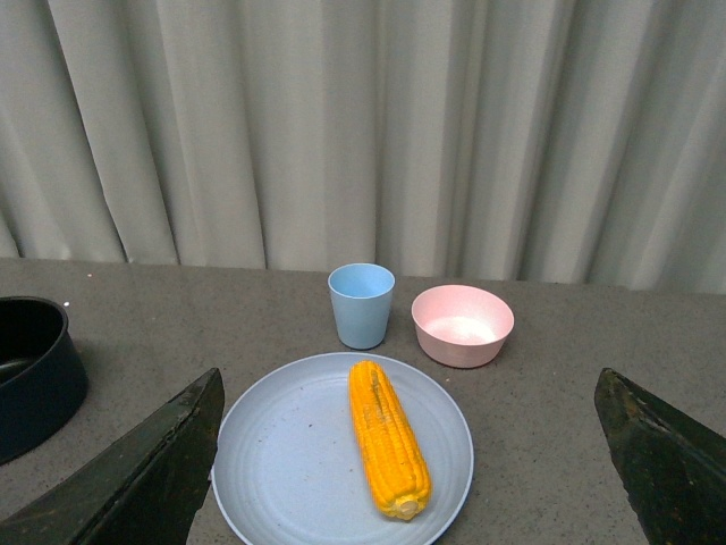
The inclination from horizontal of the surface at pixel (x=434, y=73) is 89°.
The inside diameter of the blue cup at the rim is 7.5cm.
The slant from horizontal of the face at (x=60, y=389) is 83°.
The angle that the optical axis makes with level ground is 30°.
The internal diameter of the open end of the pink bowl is 11.4cm.
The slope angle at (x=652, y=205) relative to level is 89°.
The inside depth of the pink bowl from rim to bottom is 4.3cm.
